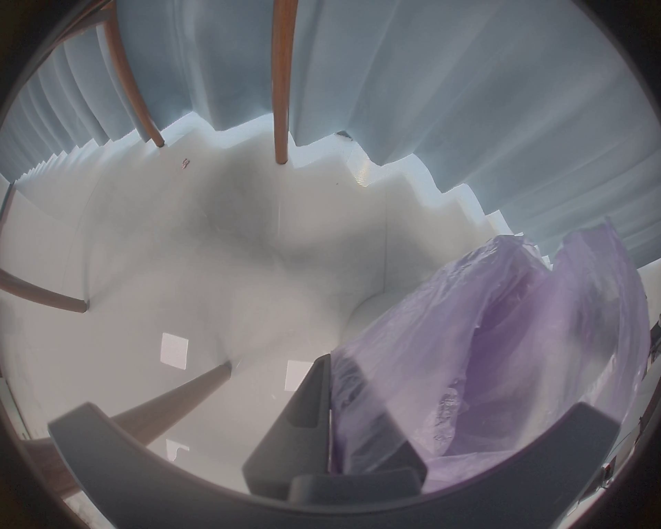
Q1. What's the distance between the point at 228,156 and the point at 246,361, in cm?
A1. about 42.6 centimeters

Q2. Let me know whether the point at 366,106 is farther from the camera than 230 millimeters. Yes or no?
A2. yes

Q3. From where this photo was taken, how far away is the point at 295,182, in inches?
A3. about 14.0 inches

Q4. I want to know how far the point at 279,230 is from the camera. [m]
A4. about 0.324 meters

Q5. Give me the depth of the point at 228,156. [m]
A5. about 0.335 meters

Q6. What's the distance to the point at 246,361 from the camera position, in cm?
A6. about 26.0 centimeters

